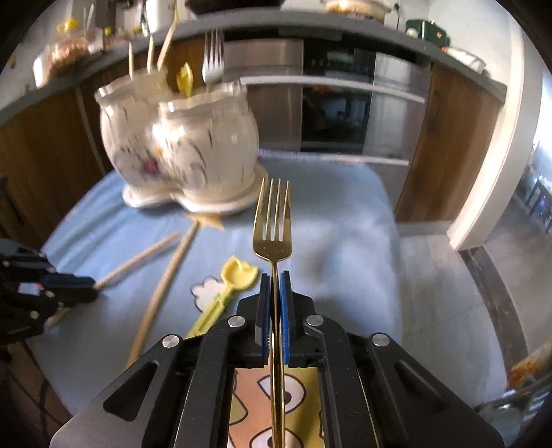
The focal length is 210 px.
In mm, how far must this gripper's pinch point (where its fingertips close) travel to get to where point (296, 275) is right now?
34

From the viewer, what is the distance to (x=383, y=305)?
0.447ft

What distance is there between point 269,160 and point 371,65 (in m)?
0.437

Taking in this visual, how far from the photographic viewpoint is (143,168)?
0.173m

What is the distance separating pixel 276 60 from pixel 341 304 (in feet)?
1.727

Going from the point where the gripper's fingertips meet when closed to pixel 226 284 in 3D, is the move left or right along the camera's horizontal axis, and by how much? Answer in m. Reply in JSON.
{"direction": "left", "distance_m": 0.038}

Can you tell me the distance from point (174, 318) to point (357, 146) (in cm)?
61.8

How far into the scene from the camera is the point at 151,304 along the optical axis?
0.137 m

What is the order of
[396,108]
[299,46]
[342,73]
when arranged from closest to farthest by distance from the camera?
[299,46] < [342,73] < [396,108]

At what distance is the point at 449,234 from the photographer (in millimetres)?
846

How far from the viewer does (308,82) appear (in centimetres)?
40.8

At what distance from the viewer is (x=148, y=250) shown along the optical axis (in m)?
0.176

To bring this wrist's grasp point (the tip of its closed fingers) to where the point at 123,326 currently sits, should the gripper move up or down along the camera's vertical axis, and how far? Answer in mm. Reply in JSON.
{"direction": "down", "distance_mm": 41}

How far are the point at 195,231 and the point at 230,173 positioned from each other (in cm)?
6.9

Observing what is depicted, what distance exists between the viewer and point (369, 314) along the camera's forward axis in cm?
13.2

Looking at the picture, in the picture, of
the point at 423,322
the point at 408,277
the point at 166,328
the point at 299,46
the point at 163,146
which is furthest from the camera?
the point at 408,277

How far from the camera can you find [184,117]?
134 millimetres

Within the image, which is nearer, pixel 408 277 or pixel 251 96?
pixel 251 96

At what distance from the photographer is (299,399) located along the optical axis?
94mm

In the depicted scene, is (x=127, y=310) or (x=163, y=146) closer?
(x=127, y=310)

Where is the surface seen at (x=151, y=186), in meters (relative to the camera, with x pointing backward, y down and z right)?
(-0.195, -0.044, -0.133)

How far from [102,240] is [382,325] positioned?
0.287m

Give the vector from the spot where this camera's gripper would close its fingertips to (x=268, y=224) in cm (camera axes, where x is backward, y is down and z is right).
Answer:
(-1.9, -3.9, -0.7)

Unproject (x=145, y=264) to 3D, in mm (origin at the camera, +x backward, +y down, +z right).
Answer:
(-166, 34, -120)

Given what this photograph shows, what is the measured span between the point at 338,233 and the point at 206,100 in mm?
158

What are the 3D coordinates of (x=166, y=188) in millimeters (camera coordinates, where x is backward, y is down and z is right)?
(-203, -42, -118)
